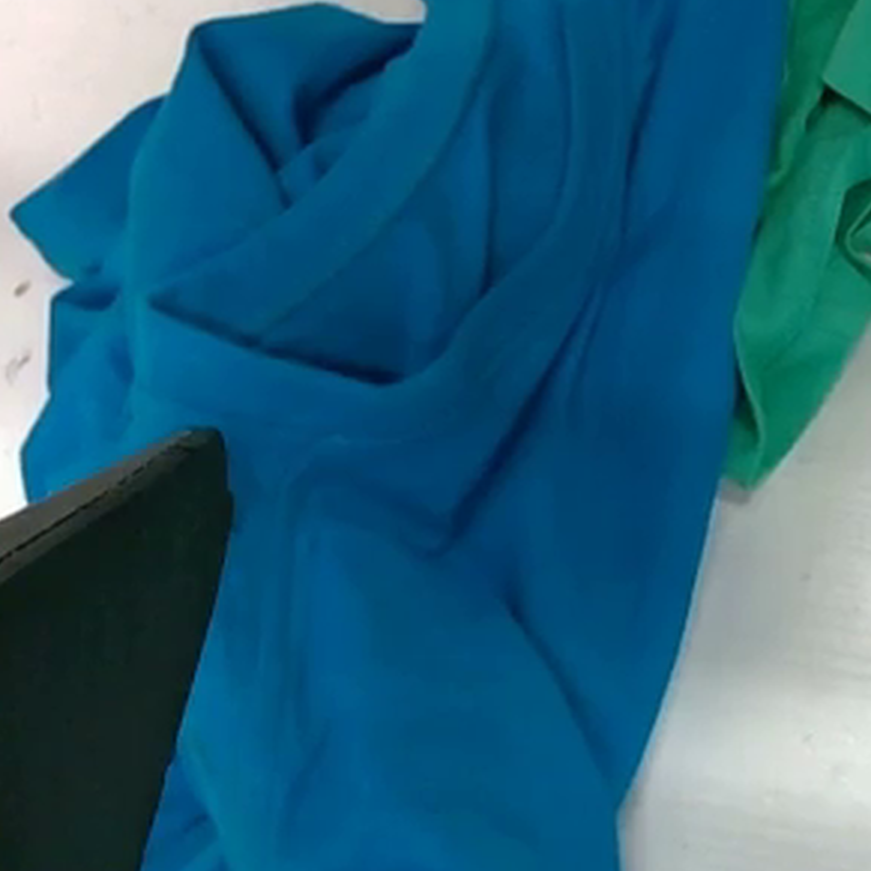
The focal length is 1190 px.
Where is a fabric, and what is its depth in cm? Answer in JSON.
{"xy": [432, 258], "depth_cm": 28.6}
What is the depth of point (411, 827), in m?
0.23
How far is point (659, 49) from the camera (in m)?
0.34
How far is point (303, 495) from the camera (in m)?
0.28
